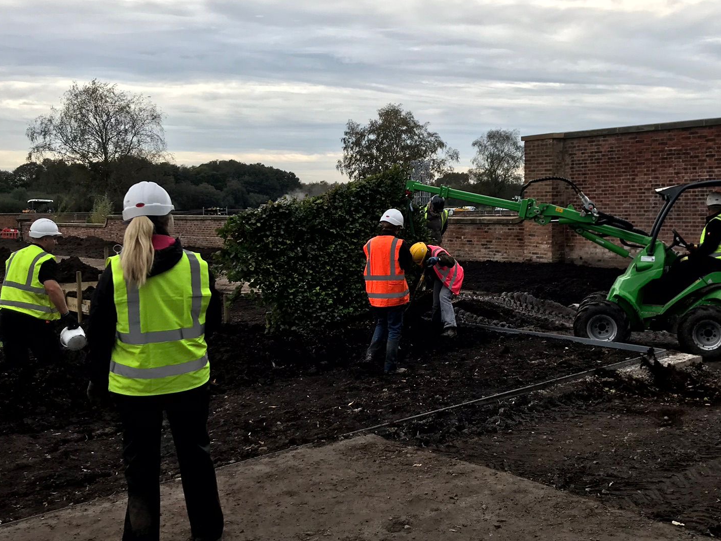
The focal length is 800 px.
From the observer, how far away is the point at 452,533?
4.40 m

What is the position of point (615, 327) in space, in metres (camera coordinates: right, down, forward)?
(3.21, 0.72, 9.85)

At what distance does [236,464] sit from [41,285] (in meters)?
3.51

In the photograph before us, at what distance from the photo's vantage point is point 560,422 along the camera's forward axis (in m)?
6.64

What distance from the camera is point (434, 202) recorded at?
1148 centimetres

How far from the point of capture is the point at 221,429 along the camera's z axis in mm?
6841

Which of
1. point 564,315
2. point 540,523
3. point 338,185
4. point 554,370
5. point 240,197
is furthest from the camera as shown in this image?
point 240,197

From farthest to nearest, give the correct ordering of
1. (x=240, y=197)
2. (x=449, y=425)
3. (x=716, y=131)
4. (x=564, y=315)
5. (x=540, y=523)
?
(x=240, y=197)
(x=716, y=131)
(x=564, y=315)
(x=449, y=425)
(x=540, y=523)

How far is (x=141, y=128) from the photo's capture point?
50514 millimetres

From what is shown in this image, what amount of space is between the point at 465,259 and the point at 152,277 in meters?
18.1

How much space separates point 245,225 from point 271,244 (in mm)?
392

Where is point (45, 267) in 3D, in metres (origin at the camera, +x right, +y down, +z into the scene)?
(-3.07, -0.03, 8.01)

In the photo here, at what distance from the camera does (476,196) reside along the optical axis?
39.2ft

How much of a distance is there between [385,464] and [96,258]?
998 inches

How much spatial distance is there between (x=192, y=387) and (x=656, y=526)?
2675mm

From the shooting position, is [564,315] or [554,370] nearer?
[554,370]

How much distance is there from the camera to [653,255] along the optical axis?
32.5ft

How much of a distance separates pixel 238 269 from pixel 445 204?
11.8 feet

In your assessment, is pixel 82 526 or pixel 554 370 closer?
pixel 82 526

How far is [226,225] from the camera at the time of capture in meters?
9.71

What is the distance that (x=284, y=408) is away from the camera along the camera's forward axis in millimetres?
7423

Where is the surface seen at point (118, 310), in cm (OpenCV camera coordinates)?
(-122, 20, 413)

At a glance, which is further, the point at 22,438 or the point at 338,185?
the point at 338,185
